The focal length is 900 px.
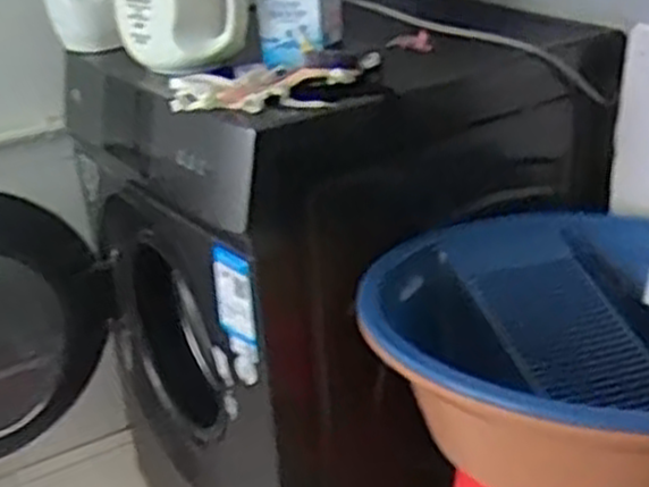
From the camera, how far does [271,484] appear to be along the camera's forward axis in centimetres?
137.1

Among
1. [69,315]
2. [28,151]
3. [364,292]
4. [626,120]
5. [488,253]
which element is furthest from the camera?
[28,151]

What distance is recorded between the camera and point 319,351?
116.8cm

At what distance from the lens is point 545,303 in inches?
41.73

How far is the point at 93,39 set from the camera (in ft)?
4.455

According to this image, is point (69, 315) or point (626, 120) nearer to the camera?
point (626, 120)

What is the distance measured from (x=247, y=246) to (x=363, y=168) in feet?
0.563

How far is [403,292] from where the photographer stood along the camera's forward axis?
1.035 m

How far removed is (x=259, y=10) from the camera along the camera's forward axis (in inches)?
44.92

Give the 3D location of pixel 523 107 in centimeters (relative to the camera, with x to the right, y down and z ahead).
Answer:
(25.3, -17.3, 117.1)

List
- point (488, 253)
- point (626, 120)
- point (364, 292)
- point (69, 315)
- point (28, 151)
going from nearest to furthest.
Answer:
point (364, 292) < point (488, 253) < point (626, 120) < point (69, 315) < point (28, 151)

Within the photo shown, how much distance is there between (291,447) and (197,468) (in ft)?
0.733

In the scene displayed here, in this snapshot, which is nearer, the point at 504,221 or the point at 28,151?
the point at 504,221

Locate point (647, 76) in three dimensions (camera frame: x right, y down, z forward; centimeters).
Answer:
(40.7, -21.0, 116.7)

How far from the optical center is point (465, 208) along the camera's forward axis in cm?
116.1

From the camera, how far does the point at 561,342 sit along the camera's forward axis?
1.033 metres

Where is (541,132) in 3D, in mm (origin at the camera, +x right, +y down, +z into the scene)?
(283, -145, 1200)

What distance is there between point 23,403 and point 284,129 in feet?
2.392

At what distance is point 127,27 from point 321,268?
409mm

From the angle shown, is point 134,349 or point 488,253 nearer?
point 488,253

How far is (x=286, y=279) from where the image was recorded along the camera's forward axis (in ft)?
3.562

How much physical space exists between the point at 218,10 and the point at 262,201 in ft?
0.978

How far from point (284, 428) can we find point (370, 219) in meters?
0.300
